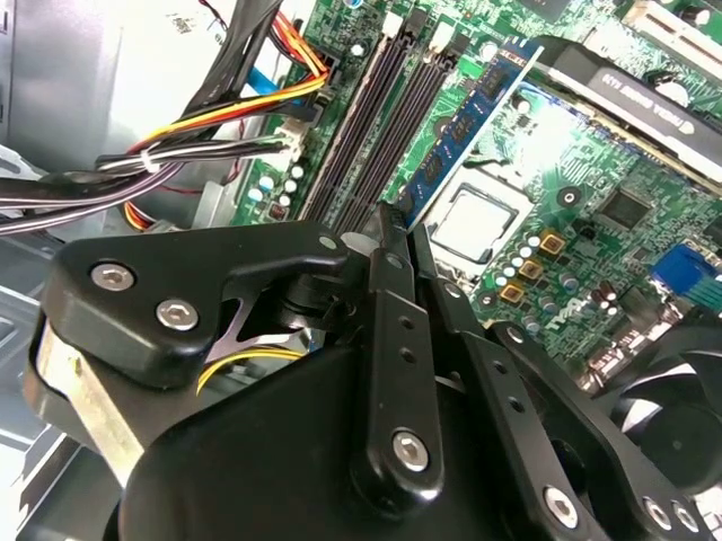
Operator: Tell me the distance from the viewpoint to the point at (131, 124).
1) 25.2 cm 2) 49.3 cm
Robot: 1)
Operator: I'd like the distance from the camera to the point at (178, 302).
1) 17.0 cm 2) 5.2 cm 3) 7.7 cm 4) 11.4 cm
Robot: 3)
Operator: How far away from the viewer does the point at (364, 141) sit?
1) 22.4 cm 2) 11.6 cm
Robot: 1)
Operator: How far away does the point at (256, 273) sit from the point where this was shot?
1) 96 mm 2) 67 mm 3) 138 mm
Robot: 1)
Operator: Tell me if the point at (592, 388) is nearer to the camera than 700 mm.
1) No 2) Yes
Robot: 2)
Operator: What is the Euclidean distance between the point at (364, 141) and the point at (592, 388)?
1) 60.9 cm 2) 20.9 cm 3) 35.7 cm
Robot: 2)
